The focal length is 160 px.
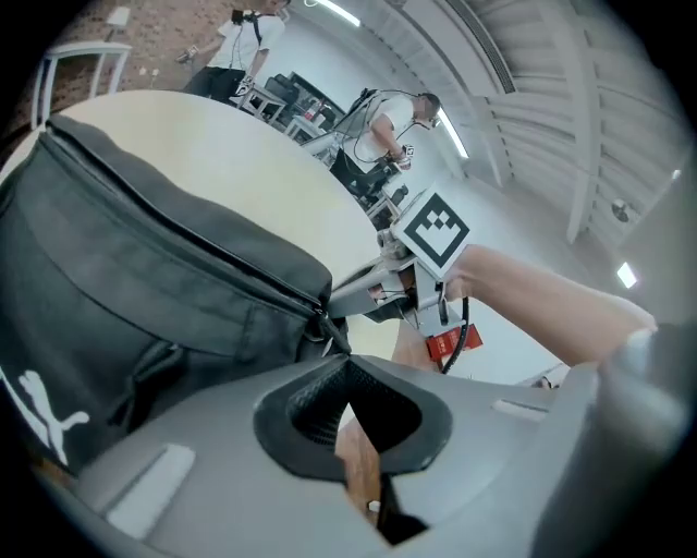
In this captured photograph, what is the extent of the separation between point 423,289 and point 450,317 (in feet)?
0.226

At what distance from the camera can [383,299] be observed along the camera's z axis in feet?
0.584

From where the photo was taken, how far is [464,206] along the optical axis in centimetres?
292.6

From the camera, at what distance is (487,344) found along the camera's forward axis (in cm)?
187.6

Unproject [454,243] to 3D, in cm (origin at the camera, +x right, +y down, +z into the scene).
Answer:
(9.8, -2.9, 13.6)

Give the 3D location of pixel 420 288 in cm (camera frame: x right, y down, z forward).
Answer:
(7.0, 1.3, 15.3)

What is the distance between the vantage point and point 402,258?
0.161 m

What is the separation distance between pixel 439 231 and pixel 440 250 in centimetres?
1.7

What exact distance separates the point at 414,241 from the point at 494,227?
3.476 m

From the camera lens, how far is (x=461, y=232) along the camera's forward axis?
0.439ft

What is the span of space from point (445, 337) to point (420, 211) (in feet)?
8.552

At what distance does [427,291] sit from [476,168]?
15.299 ft

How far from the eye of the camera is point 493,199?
2.464 metres

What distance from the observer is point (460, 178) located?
3239mm

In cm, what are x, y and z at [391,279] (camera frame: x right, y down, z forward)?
(4.4, 0.5, 16.6)

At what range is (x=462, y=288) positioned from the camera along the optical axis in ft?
0.523

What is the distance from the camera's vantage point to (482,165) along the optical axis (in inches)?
105.12
